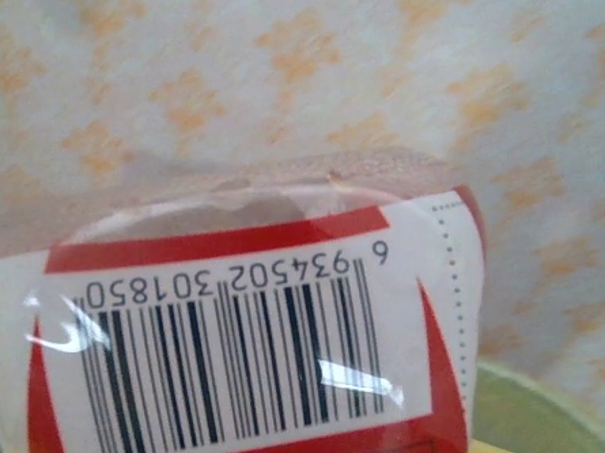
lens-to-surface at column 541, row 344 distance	23.1 inches.
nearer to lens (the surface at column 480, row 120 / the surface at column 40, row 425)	The surface at column 40, row 425.
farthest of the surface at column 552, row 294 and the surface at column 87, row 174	The surface at column 552, row 294.
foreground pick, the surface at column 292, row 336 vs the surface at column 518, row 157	The surface at column 292, row 336.
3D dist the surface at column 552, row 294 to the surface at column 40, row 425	22.1 inches.
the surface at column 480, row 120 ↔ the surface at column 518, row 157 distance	1.9 inches.
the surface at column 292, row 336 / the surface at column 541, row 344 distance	23.6 inches.
